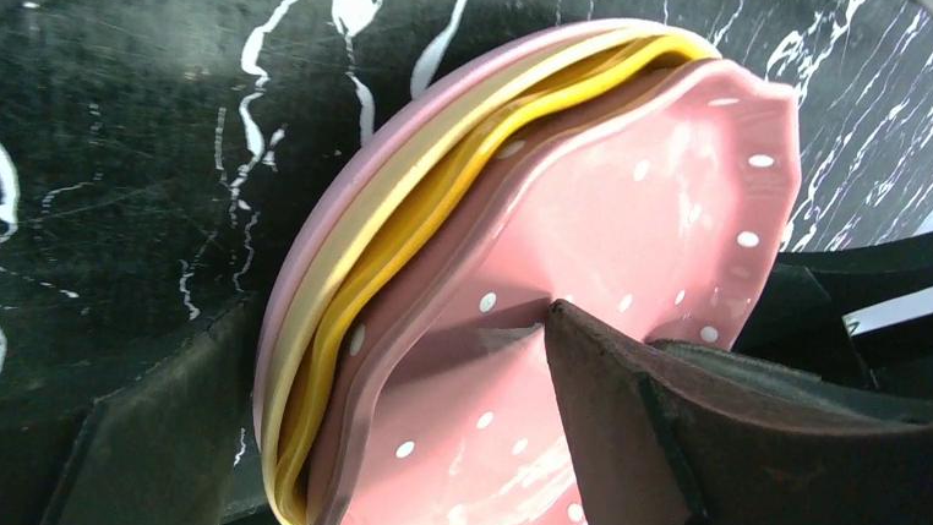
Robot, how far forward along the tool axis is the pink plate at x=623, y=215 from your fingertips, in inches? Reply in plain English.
The fingertips would draw even with the pink plate at x=623, y=215 after a forward move of 0.9in.
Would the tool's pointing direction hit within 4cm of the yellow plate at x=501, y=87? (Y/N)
N
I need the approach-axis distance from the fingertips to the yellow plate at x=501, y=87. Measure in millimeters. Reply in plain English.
The fingertips would draw even with the yellow plate at x=501, y=87 after a forward move of 11mm.
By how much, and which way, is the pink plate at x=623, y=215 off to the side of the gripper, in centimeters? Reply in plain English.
Lining my fingers up with the pink plate at x=623, y=215 takes a sideways move of 6.4cm to the right.
